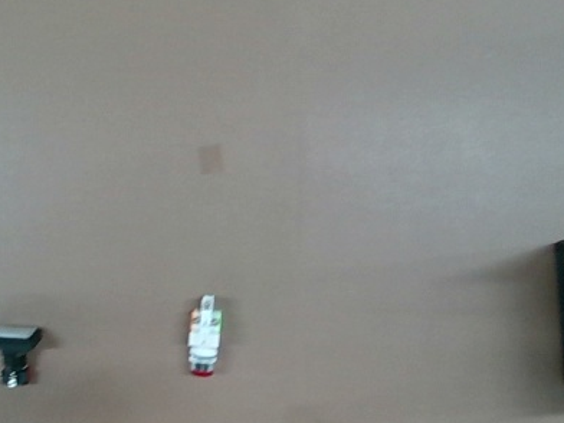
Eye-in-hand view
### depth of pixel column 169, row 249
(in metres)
0.587 metres

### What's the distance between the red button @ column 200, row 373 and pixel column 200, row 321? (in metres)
0.055 metres

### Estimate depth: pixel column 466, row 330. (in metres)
0.617 metres

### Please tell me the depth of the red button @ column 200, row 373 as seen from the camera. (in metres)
0.562 metres

